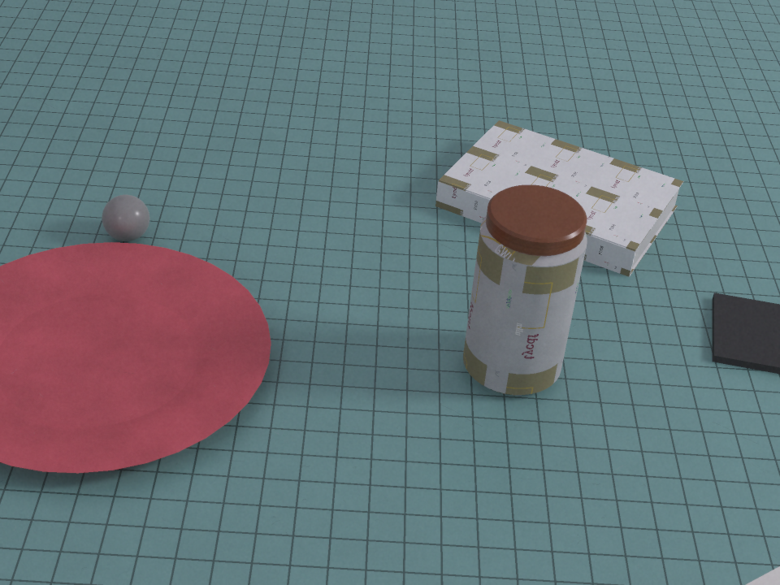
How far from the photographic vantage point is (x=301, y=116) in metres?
1.23

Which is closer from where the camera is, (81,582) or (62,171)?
(81,582)

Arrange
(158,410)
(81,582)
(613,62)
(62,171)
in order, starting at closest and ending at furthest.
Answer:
(81,582) < (158,410) < (62,171) < (613,62)

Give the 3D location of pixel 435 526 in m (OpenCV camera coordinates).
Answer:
(0.031, 0.157, 0.820)

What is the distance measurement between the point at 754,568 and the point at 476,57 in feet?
2.35

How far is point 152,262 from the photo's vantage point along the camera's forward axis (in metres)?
1.00

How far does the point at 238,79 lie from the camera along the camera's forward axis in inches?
50.33

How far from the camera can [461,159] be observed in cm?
113.0

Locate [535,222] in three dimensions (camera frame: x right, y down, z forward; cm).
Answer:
(10.1, -4.9, 84.8)

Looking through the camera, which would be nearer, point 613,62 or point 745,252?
point 745,252

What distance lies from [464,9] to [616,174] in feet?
1.34

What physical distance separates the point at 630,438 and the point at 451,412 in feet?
0.44

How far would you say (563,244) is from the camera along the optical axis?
0.84 metres

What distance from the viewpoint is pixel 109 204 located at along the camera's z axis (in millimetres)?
1025

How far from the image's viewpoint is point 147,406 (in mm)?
885

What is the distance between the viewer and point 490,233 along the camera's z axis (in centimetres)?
85.6

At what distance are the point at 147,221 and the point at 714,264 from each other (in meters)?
0.49

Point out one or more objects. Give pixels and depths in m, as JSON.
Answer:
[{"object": "ball", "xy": [125, 218], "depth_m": 1.018}, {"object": "jar", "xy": [524, 288], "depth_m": 0.855}]
